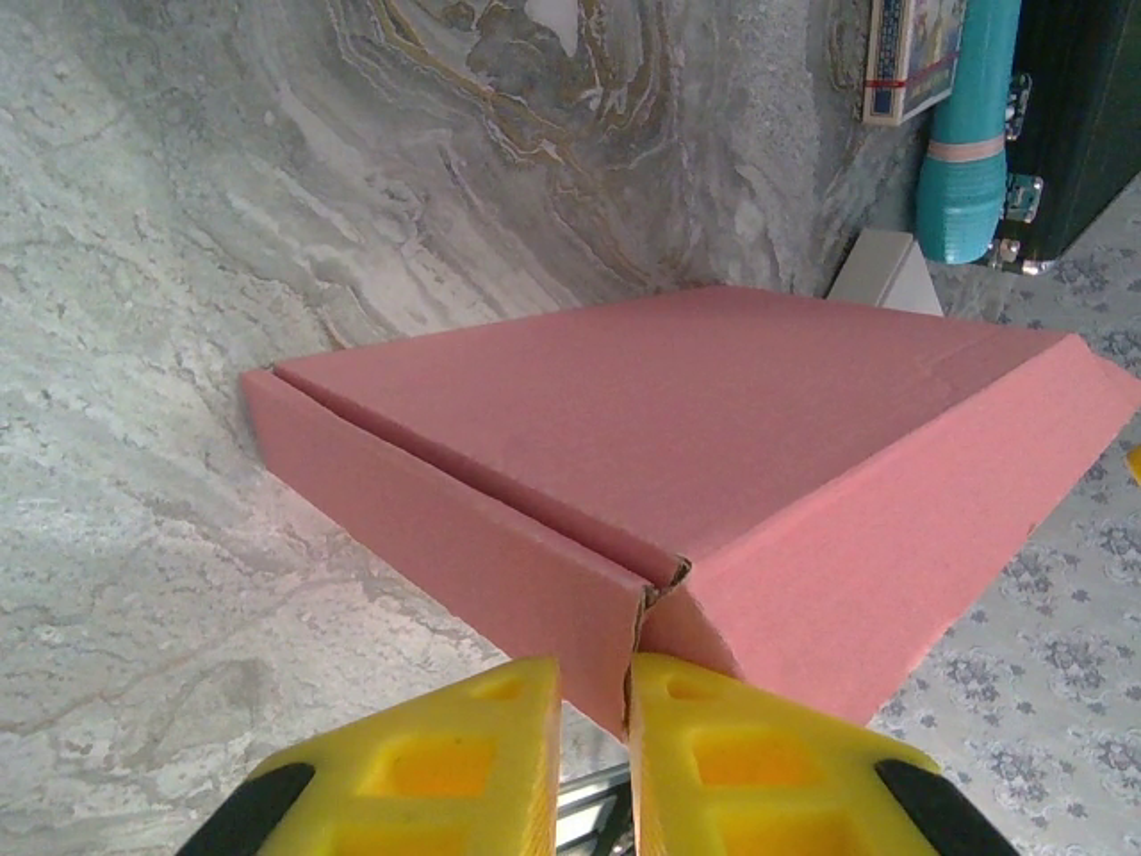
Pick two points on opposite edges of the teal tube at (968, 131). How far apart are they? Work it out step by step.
Physical size ≈ 3.6 cm
Edges: (931, 128), (1004, 134)
Size in the image = √((1004 - 931)² + (134 - 128)²) = 73 px
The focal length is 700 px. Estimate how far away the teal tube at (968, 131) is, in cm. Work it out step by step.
Distance = focal length · physical size / size in the image = 700 · 3.6 / 73 = 34.5 cm
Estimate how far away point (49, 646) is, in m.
0.16
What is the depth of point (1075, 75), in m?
0.37
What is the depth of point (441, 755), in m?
0.07
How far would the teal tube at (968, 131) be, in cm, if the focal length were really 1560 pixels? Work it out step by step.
Distance = focal length · physical size / size in the image = 1560 · 3.6 / 73 = 76.9 cm
